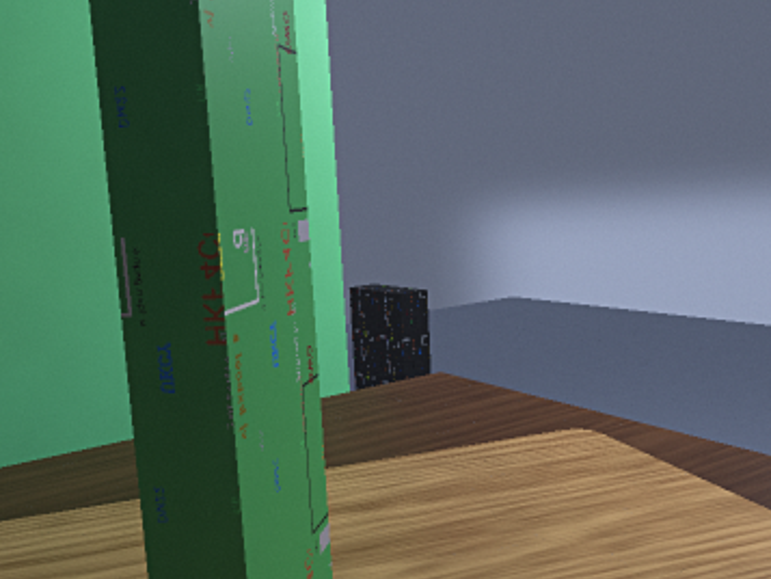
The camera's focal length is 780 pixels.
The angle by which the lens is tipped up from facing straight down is 83 degrees.
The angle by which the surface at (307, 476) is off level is 90 degrees.
